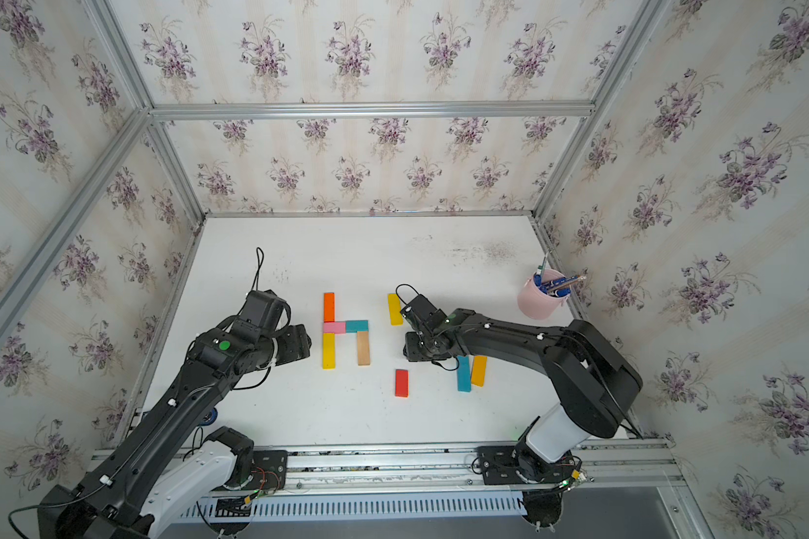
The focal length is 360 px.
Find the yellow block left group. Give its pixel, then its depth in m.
(329, 339), 0.933 m
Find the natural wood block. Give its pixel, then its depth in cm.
(364, 341), 92.5 cm
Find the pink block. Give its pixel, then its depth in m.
(328, 326), 0.963 m
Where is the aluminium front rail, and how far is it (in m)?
(610, 464), 0.772 m
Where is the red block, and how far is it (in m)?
(401, 376), 0.869 m
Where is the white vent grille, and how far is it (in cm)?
(196, 508), 70.3 cm
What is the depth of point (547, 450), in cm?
61.7
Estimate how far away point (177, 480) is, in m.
0.528
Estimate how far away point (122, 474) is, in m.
0.401
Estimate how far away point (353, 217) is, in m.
1.241
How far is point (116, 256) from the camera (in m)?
0.866
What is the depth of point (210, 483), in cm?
58.1
